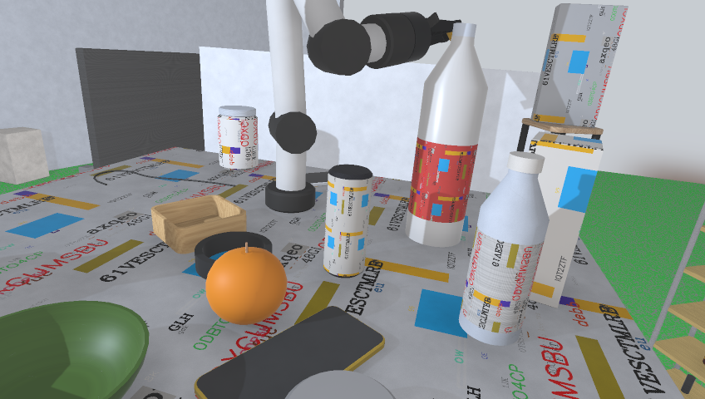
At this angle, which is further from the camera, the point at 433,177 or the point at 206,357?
the point at 433,177

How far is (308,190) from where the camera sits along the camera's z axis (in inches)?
27.10

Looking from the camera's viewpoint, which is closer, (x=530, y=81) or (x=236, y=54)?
(x=530, y=81)

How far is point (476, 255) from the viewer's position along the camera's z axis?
1.265 ft

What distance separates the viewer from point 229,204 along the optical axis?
1.978 ft

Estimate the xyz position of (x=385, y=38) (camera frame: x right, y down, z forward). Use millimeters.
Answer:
(46, -227, 558)

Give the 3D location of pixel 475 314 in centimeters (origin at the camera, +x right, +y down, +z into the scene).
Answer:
(12.2, 11.5, 39.5)

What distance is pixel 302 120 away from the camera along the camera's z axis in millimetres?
634

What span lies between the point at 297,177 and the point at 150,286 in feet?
0.978

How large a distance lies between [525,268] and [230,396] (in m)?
0.274

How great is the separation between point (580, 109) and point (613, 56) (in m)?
0.084

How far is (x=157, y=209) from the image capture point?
1.877ft

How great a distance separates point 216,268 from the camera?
37.4 centimetres

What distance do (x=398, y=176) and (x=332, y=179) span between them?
2.062ft

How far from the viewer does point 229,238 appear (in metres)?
0.531

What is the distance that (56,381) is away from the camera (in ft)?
1.013

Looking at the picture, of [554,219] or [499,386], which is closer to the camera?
[499,386]
